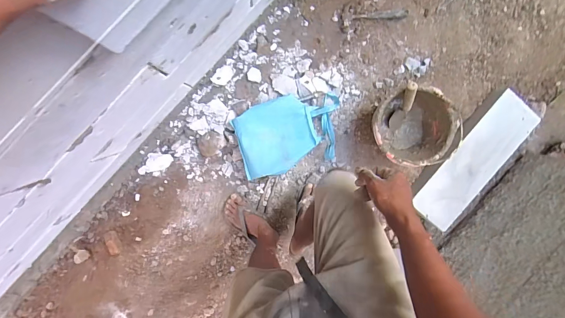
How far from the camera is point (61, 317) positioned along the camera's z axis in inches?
48.86

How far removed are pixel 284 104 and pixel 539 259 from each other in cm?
95.8

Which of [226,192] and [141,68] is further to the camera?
[226,192]

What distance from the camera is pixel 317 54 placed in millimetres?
1216

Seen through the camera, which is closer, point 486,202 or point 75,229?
point 75,229

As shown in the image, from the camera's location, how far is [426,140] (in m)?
1.172

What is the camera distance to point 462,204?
4.198ft

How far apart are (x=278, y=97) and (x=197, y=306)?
2.857 ft

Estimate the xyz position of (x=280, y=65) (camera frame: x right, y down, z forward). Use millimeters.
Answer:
(-8, -347, 1217)

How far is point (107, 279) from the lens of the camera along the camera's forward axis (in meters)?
1.245

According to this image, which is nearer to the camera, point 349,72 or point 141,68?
point 141,68

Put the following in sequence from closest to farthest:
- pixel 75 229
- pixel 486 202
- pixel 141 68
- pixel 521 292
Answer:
pixel 141 68 < pixel 521 292 < pixel 75 229 < pixel 486 202

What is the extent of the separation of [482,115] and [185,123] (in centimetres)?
110.8

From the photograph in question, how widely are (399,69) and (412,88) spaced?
0.230 m

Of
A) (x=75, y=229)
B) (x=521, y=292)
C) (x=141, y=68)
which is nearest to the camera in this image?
(x=141, y=68)

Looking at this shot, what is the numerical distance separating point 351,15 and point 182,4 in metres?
0.816

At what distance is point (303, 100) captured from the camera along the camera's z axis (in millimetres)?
1214

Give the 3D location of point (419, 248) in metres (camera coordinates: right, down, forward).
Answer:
(0.198, 0.129, 0.477)

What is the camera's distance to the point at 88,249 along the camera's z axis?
121.9 cm

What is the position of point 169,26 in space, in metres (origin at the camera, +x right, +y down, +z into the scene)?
(-0.191, -0.224, 0.554)

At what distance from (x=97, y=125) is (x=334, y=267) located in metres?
0.523

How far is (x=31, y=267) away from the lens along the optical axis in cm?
116.2

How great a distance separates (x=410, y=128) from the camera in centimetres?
119.8
